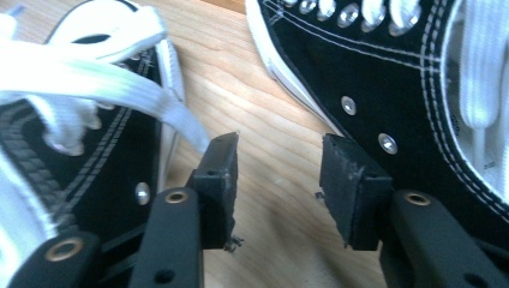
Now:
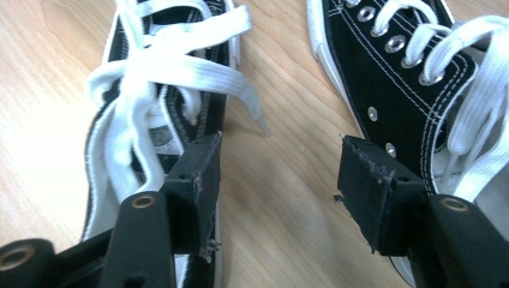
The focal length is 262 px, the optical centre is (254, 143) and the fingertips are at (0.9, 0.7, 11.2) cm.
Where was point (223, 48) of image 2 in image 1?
[154, 77]
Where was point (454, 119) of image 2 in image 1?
[458, 76]
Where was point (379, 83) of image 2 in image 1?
[344, 63]
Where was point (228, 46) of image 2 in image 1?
[161, 75]
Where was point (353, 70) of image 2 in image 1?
[311, 66]
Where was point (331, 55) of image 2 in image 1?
[285, 62]
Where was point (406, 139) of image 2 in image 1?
[402, 117]
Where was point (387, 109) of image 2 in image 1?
[364, 90]
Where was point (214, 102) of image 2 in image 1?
[134, 134]
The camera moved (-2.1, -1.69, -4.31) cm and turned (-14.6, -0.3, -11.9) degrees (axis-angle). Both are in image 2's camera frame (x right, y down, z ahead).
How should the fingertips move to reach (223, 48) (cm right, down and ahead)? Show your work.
Match in image 1: (154, 77)
Lens distortion: small
With the camera's turn undone = (154, 77) rotated by (14.6, 0.3, 11.9) degrees = (169, -22)
Shift in y = -22 − 48 = -70 px
Pixels from centre = -22 − 143 = -165 px
Depth = (focal length × move down − pixels from centre × move ahead) / shift = (262 × (-1.69) − (-165) × (-4.31)) / (-70) = (-442.78 − 711.15) / (-70) = -1153.93 / (-70) = 16.5 cm
Right of the camera = (x − centre x) × depth / focal length = (223 − 254) × 16.5 / 262 = -2.0 cm
Down from the camera = (y − centre y) × depth / focal length = (48 − 143) × 16.5 / 262 = -6.0 cm
From the fingertips = (right, down, depth) − fingertips = (-2.0, -6.0, 16.5) − (0.9, 0.7, 11.2) = (-2.9, -6.7, 5.3) cm
Between the fingers? no
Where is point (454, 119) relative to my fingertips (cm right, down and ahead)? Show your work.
Match in image 1: (458, 76)
Lens distortion: small
With the camera's turn undone = (458, 76) rotated by (14.6, 0.3, 11.9) degrees = (495, 48)
Shift in y = 48 − 119 = -71 px
Pixels from centre = 48 − 143 = -95 px
Depth = (focal length × move down − pixels from centre × move ahead) / shift = (262 × (-1.69) − (-95) × (-4.31)) / (-71) = (-442.78 − 409.45) / (-71) = -852.23 / (-71) = 12.0 cm
Right of the camera = (x − centre x) × depth / focal length = (454 − 254) × 12.0 / 262 = 9.2 cm
Down from the camera = (y − centre y) × depth / focal length = (119 − 143) × 12.0 / 262 = -1.1 cm
From the fingertips = (right, down, depth) − fingertips = (9.2, -1.1, 12.0) − (0.9, 0.7, 11.2) = (8.3, -1.8, 0.8) cm
Between the fingers? no
